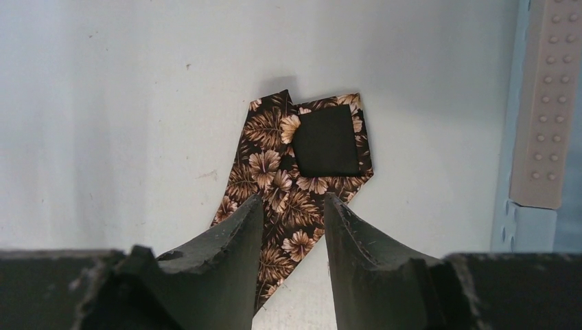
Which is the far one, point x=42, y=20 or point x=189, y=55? point x=42, y=20
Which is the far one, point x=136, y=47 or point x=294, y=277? point x=136, y=47
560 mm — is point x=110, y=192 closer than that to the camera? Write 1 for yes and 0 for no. 1
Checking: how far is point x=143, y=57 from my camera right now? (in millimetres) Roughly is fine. 260 mm
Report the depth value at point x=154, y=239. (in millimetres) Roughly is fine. 268 mm
